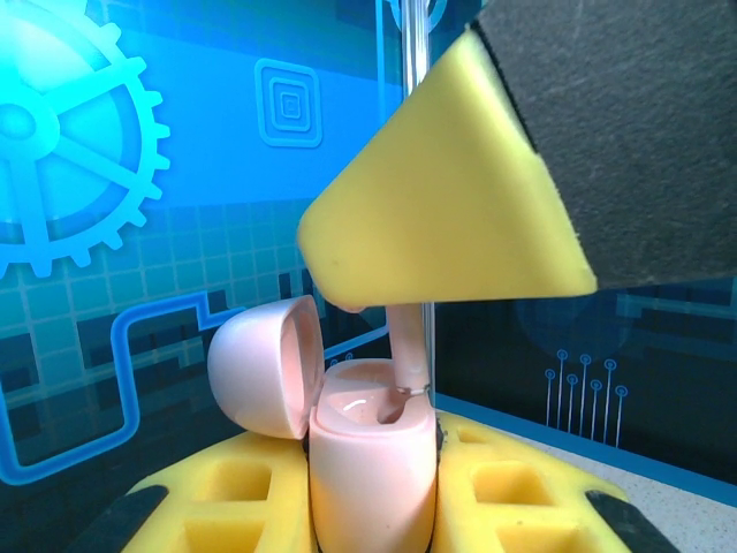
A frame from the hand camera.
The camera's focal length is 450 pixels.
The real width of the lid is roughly 2.1 cm.
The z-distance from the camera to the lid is 6.8 cm.
